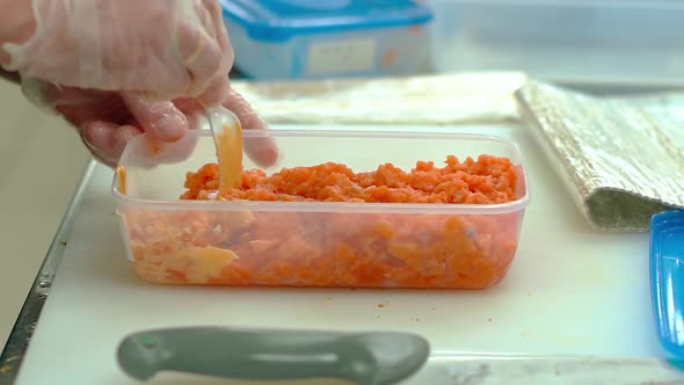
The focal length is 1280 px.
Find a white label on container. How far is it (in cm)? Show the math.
Pixel: (341, 56)
Edges: (308, 60), (375, 52)
Size in pixels = √((375 - 308)² + (60 - 52)²) = 67 px
Real size ≈ 4.7 cm
Depth = focal length · real size / size in pixels = 1280 · 4.7 / 67 = 89.8 cm
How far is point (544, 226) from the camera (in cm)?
68.1
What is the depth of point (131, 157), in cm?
66.1
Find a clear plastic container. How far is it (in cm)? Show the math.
Pixel: (318, 224)
Edges: (119, 213), (519, 224)
Size in pixels = √((519 - 119)² + (224 - 213)²) = 400 px
Real size ≈ 19.1 cm
Depth = focal length · real size / size in pixels = 1280 · 19.1 / 400 = 61.1 cm
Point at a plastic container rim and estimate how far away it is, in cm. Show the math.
Pixel: (337, 206)
Edges: (111, 186), (525, 179)
Size in pixels = √((525 - 111)² + (186 - 179)²) = 414 px
Real size ≈ 19.6 cm
Depth = focal length · real size / size in pixels = 1280 · 19.6 / 414 = 60.6 cm
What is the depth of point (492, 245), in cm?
60.6
